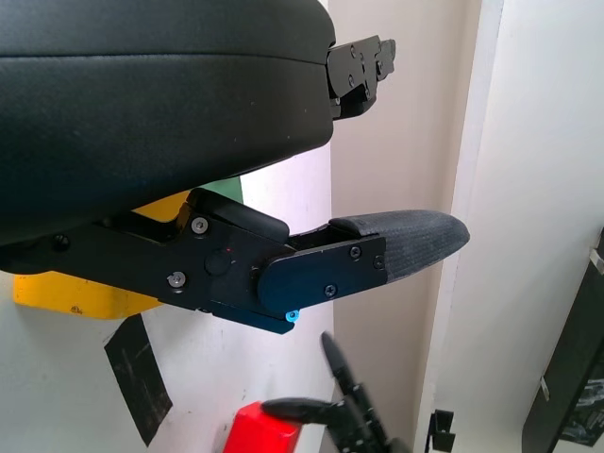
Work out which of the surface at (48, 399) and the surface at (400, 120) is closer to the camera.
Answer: the surface at (48, 399)
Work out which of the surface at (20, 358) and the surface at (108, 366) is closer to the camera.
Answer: the surface at (20, 358)
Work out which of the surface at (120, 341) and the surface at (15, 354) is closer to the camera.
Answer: the surface at (15, 354)
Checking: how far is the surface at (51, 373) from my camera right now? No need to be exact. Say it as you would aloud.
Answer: fifteen centimetres
